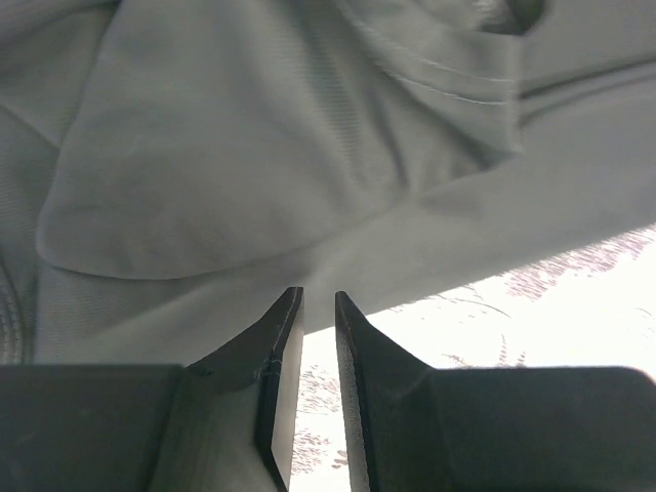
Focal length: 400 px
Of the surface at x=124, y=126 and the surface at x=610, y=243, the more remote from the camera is the surface at x=610, y=243.
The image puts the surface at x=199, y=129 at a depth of 14.1 cm.
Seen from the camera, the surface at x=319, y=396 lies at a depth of 22.8 cm.
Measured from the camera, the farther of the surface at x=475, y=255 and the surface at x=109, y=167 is the surface at x=475, y=255.
